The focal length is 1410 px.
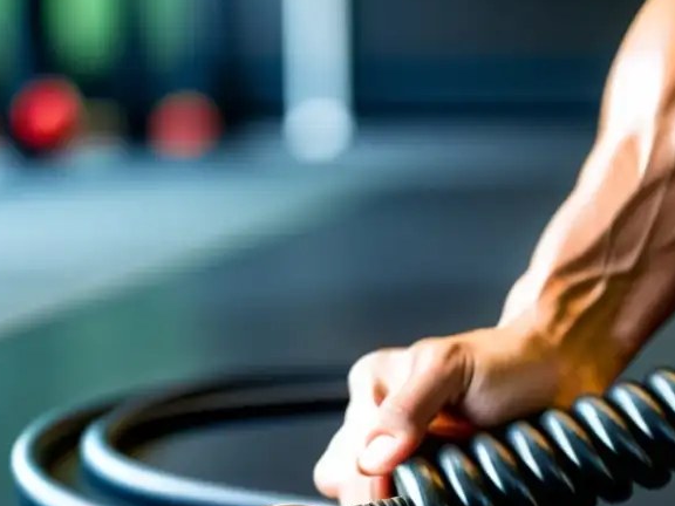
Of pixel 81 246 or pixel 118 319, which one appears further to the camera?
pixel 81 246

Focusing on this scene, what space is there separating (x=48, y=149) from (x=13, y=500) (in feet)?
23.8

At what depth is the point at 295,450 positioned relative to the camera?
4.82 feet

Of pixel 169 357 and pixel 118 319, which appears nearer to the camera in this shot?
pixel 169 357

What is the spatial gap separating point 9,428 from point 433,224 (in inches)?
124

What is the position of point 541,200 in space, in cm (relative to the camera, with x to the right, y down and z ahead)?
(82, -21, 563)

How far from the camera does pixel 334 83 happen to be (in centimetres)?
1387

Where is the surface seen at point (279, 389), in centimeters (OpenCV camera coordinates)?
(-7, 16, 166)

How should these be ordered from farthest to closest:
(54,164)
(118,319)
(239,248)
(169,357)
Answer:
(54,164)
(239,248)
(118,319)
(169,357)

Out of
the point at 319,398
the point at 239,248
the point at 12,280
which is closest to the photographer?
the point at 319,398

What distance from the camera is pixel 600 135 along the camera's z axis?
1043 millimetres

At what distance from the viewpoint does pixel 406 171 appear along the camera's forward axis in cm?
783

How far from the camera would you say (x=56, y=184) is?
709cm

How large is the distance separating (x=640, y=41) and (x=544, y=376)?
278 millimetres

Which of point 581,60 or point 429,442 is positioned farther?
point 581,60

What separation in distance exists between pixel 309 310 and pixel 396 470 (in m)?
1.78

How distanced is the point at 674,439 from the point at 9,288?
7.95 feet

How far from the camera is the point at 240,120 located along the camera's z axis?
13785 mm

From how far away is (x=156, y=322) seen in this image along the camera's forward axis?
8.28 feet

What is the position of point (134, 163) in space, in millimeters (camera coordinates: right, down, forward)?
(-1294, -570, 9116)

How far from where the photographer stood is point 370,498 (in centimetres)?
93

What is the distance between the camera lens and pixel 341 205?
556 cm

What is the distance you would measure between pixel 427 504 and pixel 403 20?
42.8 ft
